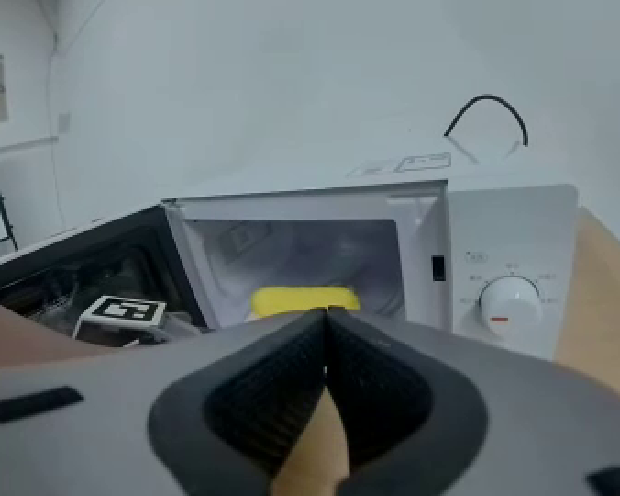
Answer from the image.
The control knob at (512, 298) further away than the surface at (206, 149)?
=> no
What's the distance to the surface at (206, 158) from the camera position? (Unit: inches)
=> 40.1in
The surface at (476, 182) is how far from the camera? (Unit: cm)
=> 15.1cm
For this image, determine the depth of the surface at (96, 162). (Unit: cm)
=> 157.1cm
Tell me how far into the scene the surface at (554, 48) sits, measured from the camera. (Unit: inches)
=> 14.7in
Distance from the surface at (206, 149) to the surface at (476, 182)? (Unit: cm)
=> 104.4cm
